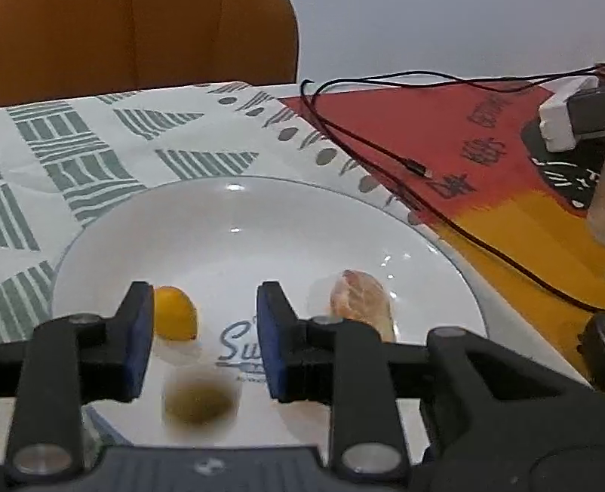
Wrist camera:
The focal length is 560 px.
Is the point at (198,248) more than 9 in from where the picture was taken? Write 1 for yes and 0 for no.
1

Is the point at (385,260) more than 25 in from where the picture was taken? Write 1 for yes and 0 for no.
0

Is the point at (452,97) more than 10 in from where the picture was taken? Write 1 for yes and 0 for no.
1

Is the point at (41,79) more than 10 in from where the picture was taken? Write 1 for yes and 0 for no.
1

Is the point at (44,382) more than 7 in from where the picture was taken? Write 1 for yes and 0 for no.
0

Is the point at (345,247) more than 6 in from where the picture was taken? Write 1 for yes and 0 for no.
1

